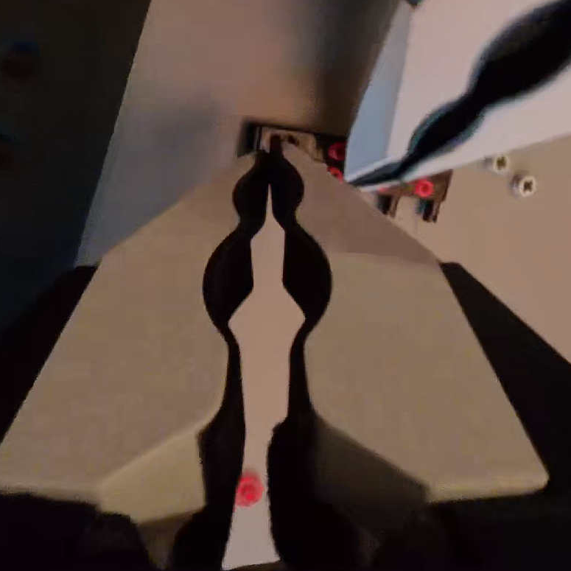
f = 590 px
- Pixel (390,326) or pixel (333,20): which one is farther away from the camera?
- Pixel (333,20)
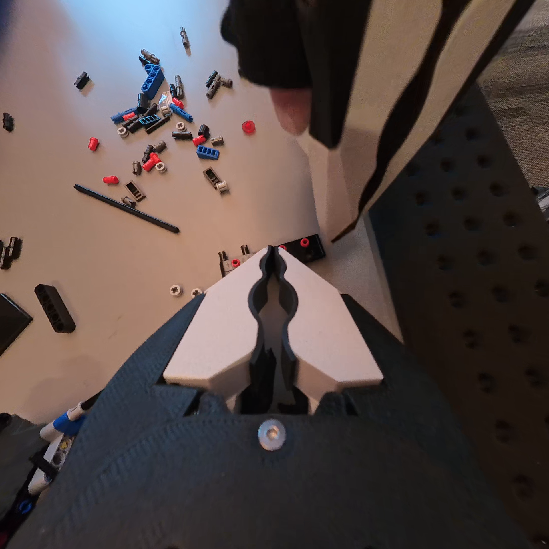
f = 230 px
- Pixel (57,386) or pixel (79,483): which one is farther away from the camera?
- Pixel (57,386)
